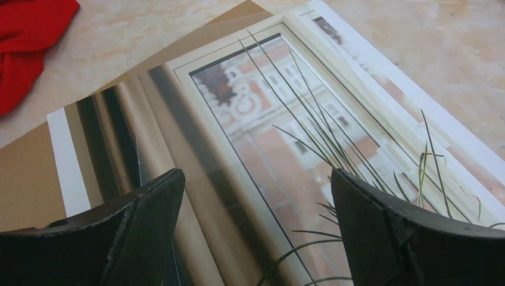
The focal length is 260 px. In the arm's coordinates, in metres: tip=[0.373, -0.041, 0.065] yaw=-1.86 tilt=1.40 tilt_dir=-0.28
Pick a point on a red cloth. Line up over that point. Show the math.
Red cloth: at (36, 20)
Going straight down, the gripper lands at: (260, 199)
Error right in the image ≈ -0.217 m
Error up in the image ≈ 0.169 m
Image right, in the arm's axes = (cos(yaw), sin(yaw)) = (cos(-1.86), sin(-1.86)) = (-0.285, -0.958)
Image up, in the arm's axes = (-sin(yaw), cos(yaw)) = (0.958, -0.285)
Move = error right · image right + error up · image up = -0.217 · (-0.285, -0.958) + 0.169 · (0.958, -0.285) = (0.224, 0.160) m
New position = tip + move = (0.373, -0.041) + (0.224, 0.160) = (0.597, 0.119) m
Distance to move = √(0.224² + 0.160²) = 0.275 m
Lined up already (within 0.02 m)? 0.275 ≥ 0.02, so no
